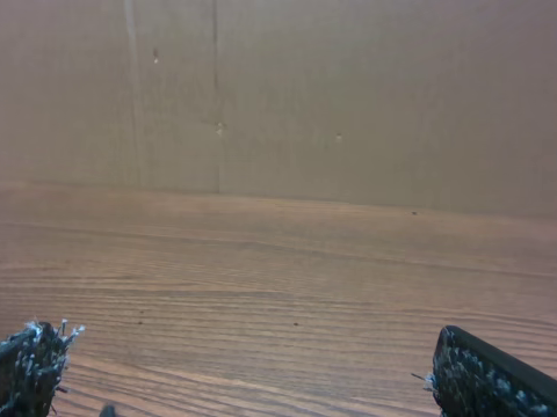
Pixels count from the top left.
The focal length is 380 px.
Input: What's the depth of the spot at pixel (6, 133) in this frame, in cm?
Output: 66.2 cm
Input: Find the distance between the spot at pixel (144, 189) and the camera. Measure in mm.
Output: 664 mm
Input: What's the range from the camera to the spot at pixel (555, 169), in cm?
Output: 57.5 cm
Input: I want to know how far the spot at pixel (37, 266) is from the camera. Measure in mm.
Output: 438 mm
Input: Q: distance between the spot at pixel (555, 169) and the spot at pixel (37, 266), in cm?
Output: 72.3 cm
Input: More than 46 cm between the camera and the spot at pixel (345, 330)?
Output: No
